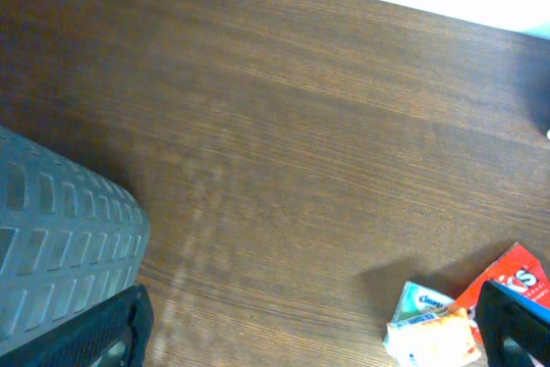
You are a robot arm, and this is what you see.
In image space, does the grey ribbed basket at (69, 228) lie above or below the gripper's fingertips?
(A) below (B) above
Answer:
B
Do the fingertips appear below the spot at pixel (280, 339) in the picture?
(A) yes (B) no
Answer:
B
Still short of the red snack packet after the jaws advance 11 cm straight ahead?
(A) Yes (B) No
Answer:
A
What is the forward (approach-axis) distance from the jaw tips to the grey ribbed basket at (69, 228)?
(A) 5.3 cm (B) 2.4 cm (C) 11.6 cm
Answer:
C
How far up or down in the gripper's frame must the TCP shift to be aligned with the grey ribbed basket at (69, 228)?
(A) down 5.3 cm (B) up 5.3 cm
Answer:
A
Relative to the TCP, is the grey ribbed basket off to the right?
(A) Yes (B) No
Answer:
B
